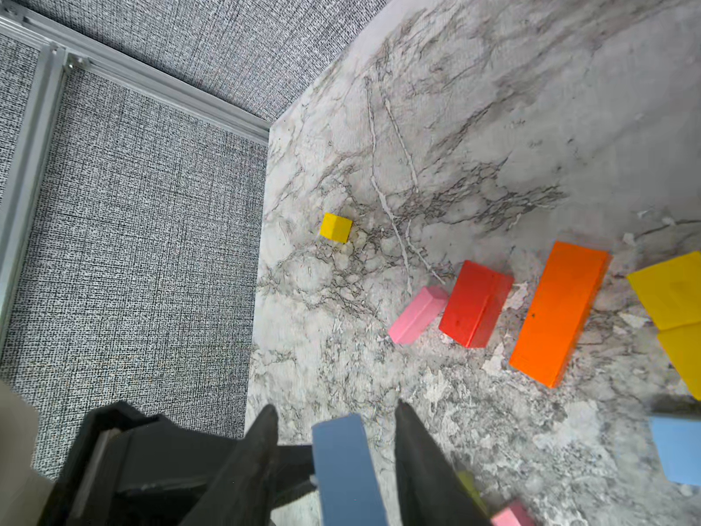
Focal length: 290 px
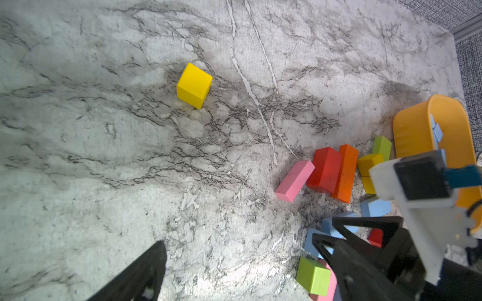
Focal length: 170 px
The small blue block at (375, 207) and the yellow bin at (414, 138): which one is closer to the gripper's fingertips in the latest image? The small blue block
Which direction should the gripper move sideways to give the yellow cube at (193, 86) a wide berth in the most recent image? Right
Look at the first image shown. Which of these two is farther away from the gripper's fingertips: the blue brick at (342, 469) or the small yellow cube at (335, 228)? The small yellow cube
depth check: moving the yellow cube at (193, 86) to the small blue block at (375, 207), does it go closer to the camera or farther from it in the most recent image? Farther
